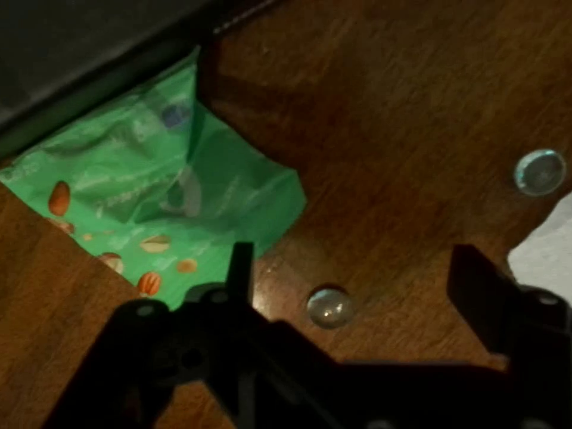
Camera distance of the green wrapper at (153,196)?
Options: 31.6 cm | 14.5 cm
=> 14.5 cm
Distance of the surface at (541,292) from the lens?
Options: 18.2 cm | 12.4 cm
=> 12.4 cm
farther from camera: the surface at (205,358) or the surface at (569,135)?
Options: the surface at (569,135) | the surface at (205,358)
=> the surface at (569,135)
Depth of the surface at (317,221) from the viewer?
Options: 4.0 cm | 39.1 cm | 8.6 cm | 18.3 cm
=> 18.3 cm
So how far away from us is the surface at (323,182) in this picture?
Options: 25.6 cm | 17.9 cm
=> 17.9 cm
